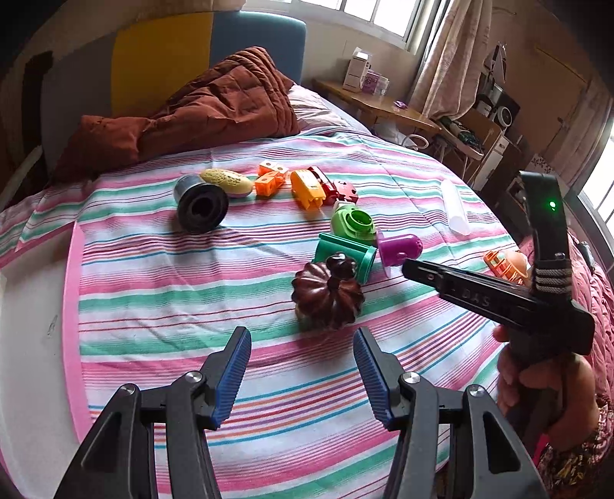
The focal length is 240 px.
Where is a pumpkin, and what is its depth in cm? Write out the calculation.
Position in the image: (327, 298)
Edge pixels: (317, 262), (339, 327)
Size in the image = sqrt((339 - 317)^2 + (327 - 262)^2) = 69 px
True size ≈ 5.7 cm
Depth = focal length * true size / size in the image = 240 * 5.7 / 69 = 19.8 cm
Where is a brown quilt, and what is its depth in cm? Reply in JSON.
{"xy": [199, 111], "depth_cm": 30.6}
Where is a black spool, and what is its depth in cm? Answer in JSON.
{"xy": [200, 205], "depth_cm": 22.6}
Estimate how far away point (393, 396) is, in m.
0.069
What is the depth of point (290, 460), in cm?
12.9
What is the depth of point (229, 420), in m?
0.140
